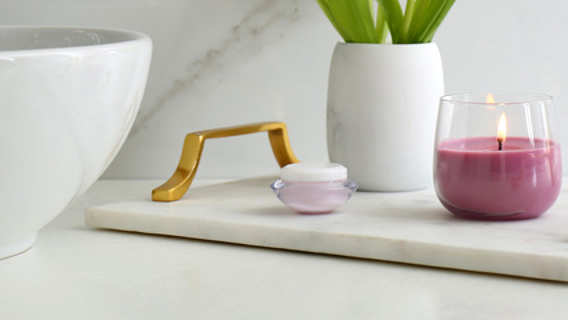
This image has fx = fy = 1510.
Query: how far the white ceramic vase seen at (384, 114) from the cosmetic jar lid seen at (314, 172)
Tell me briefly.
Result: I get 127mm.
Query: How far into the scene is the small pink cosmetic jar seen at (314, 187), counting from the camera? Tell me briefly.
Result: 1017mm.
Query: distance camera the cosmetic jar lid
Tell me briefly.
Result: I'd estimate 1019mm.
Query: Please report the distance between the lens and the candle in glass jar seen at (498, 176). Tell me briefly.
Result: About 981mm.
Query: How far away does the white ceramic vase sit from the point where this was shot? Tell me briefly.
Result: Looks like 1125mm.
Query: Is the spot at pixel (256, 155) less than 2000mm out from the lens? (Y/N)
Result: Y
